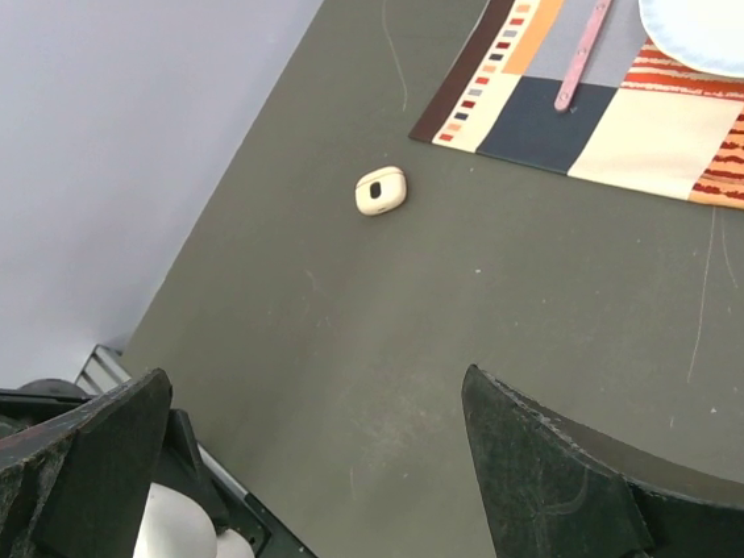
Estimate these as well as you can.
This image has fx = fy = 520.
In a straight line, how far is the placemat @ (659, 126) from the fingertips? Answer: 40.3 centimeters
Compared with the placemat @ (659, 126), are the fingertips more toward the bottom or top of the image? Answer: bottom
